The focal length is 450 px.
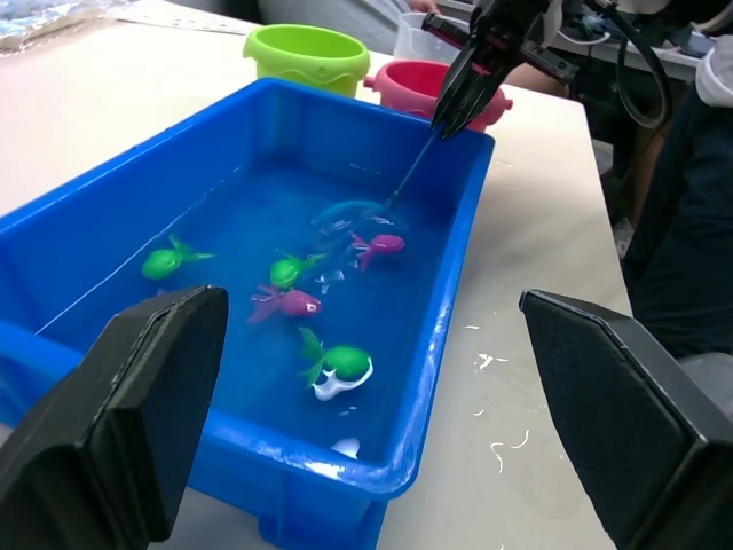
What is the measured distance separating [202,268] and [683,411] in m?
0.263

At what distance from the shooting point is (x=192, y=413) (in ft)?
0.246

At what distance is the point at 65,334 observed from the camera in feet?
0.716

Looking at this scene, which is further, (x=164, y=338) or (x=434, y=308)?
(x=434, y=308)

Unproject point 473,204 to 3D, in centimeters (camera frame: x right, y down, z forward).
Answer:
(6.3, -3.9, 26.1)

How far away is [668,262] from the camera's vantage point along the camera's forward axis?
858 millimetres

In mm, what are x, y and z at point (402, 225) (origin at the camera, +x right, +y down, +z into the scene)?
(31, -38, 358)

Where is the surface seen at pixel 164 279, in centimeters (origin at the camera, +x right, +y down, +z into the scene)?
(-11.5, 0.3, 26.2)

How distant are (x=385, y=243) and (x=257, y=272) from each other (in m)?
0.091

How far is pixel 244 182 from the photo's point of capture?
36.3 cm

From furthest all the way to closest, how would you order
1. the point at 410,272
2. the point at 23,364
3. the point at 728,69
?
the point at 728,69 → the point at 410,272 → the point at 23,364

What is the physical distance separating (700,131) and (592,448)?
3.090ft

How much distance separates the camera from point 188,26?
0.754 metres

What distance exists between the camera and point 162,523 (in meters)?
0.064

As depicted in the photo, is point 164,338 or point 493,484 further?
point 493,484

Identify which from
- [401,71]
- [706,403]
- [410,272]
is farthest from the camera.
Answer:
[401,71]

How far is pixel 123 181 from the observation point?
23.6 centimetres

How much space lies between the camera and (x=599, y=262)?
1.294 feet

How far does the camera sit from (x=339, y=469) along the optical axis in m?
0.131

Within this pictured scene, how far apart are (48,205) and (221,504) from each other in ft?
0.493

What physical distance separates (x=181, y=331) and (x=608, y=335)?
0.066 metres

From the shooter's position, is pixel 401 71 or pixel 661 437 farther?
pixel 401 71

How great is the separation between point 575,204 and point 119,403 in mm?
494
